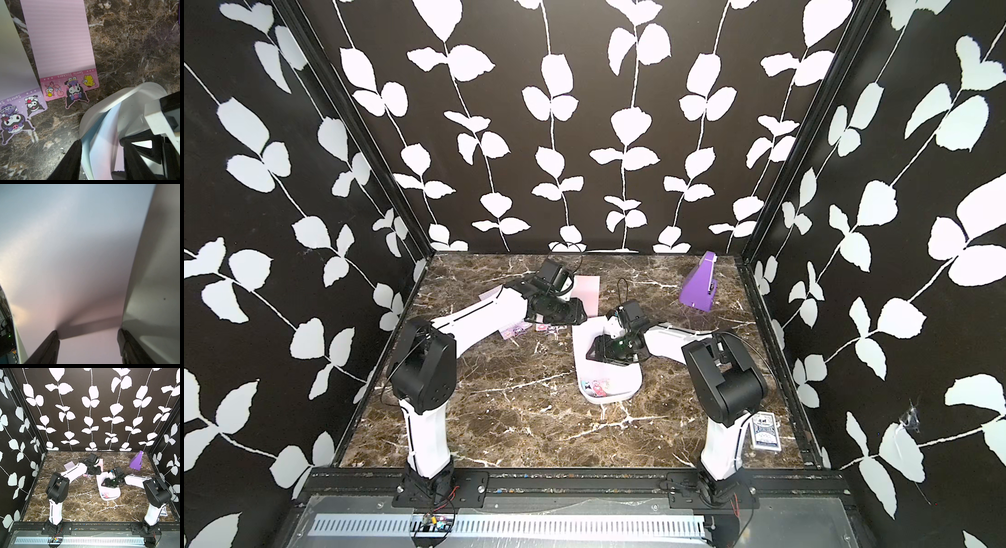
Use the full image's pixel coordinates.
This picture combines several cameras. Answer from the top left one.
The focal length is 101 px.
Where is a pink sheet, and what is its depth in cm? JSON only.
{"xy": [60, 46], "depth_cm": 16.4}
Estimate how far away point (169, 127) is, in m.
0.11
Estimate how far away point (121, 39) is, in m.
0.21
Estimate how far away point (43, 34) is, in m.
0.15
